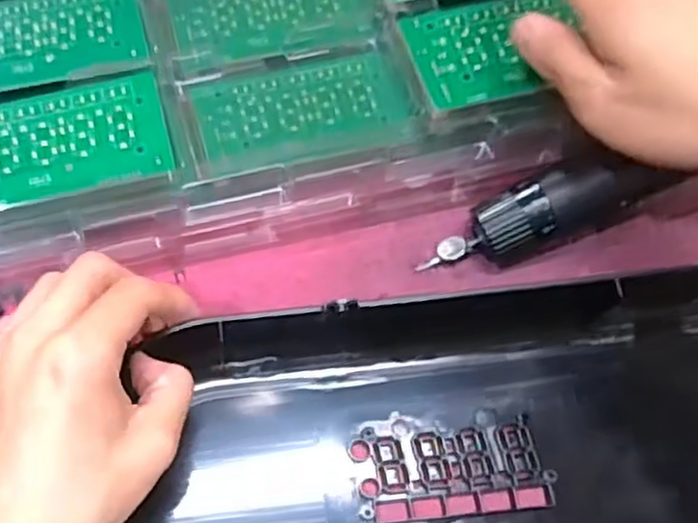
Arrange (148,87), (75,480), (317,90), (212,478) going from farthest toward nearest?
1. (317,90)
2. (148,87)
3. (212,478)
4. (75,480)

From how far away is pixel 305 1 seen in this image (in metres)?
0.416

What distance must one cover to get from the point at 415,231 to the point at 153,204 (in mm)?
136

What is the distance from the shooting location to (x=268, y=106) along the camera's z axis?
378 mm

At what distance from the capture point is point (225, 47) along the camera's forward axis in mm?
391

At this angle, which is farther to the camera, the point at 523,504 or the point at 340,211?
the point at 340,211

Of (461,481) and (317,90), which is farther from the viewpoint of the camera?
(317,90)

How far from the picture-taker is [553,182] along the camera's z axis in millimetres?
366

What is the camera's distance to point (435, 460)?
1.078 ft

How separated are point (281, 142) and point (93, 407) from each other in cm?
18.1

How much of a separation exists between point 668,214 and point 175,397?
0.894ft

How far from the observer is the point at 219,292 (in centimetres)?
35.4

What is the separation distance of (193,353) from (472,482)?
14.0 cm

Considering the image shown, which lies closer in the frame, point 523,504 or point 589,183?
point 523,504

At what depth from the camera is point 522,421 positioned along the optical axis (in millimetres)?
343

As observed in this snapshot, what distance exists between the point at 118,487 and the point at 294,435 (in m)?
0.100

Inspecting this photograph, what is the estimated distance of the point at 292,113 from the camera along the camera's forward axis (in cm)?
37.7

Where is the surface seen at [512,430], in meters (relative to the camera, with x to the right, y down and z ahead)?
(0.073, 0.080, 0.341)

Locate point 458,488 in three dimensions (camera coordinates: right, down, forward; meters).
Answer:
(0.048, 0.105, 0.325)

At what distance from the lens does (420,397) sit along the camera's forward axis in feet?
1.121

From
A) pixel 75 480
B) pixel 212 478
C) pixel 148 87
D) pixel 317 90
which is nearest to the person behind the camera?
pixel 75 480

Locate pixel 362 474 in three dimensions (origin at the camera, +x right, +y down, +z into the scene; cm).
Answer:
(0.5, 9.8, 31.9)

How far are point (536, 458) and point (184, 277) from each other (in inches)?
7.40
